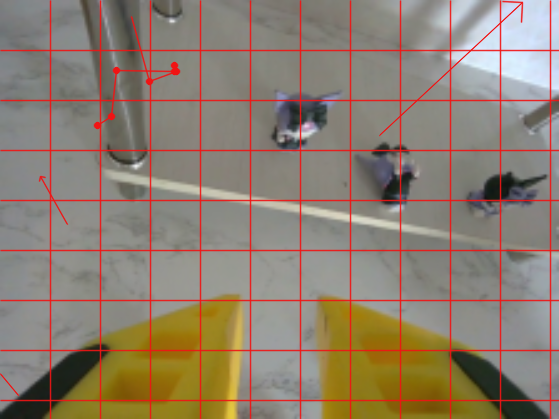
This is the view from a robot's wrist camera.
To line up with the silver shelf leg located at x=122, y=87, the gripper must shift left.
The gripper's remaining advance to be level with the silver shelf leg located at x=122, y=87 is 12cm.
